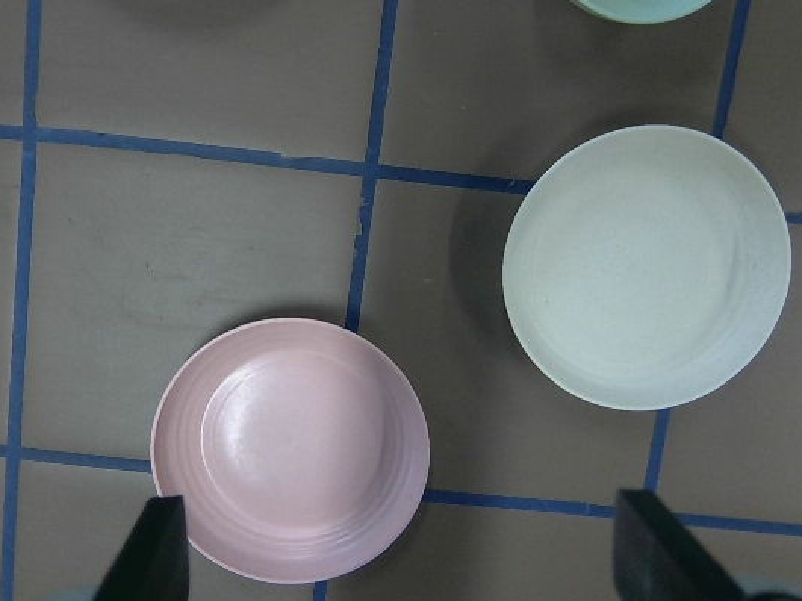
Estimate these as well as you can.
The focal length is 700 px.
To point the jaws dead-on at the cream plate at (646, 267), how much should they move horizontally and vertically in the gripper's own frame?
Shift 20.6 cm to the right and 1.0 cm up.
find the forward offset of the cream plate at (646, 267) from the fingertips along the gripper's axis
35.4 cm along the approach axis.
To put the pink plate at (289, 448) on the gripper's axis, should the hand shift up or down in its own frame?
For pointing at the pink plate at (289, 448), the required vertical shift in gripper coordinates is down.
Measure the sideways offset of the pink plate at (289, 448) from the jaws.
Something like 5.5 cm to the left.
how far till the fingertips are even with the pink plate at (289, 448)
Roughly 36.0 cm.
